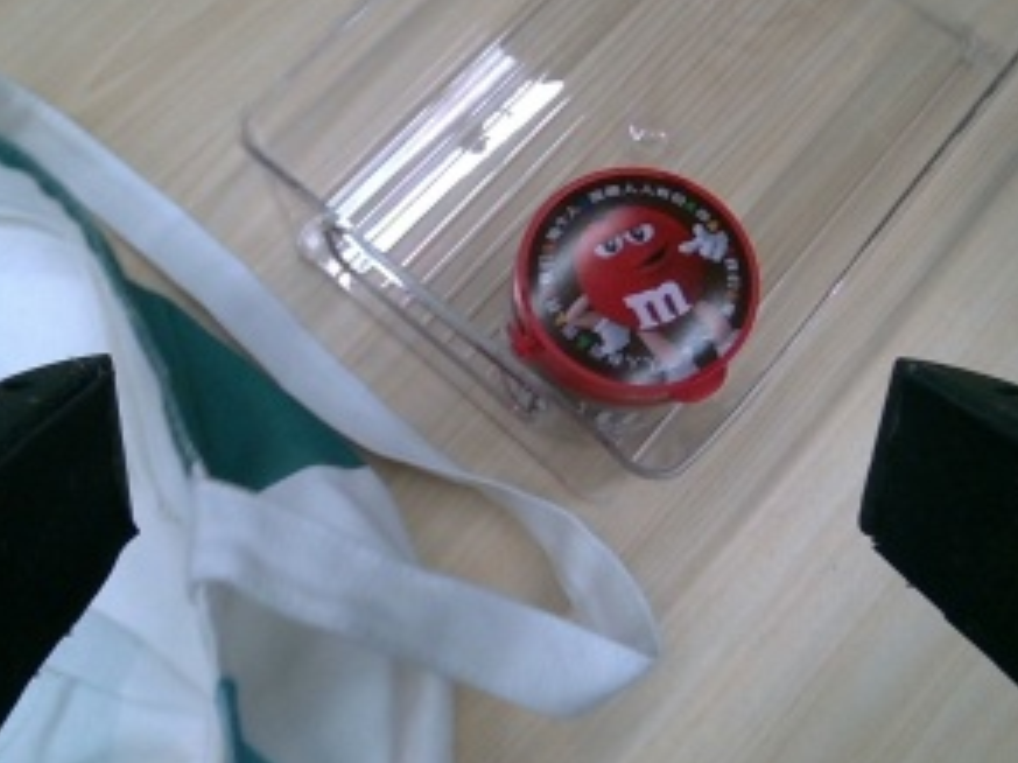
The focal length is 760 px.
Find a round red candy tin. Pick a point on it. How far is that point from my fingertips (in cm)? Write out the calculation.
Where the fingertips would meet: at (508, 395), depth ≈ 11.2 cm
Round red candy tin: at (634, 274), depth ≈ 19.8 cm
Forward = object depth - fingertip depth = 19.8 - 11.2 = 8.6 cm
Right of the fingertips ≈ 4.1 cm
Down from the fingertips ≈ -3.0 cm
Total distance = √(forward² + right² + down²) = √(8.6² + 4.1² + (-3.0)²) = 10.0 cm
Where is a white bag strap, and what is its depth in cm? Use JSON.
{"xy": [432, 617], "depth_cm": 17.9}
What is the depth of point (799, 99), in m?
0.306
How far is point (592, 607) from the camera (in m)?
0.233
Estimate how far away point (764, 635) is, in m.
0.255
